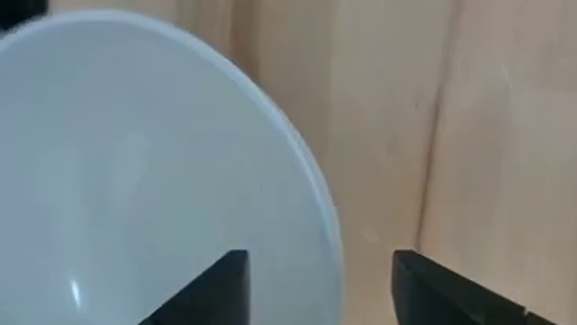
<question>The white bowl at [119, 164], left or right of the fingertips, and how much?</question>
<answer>0.070 metres left</answer>
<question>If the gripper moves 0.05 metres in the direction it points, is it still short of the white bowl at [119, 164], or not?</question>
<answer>yes</answer>
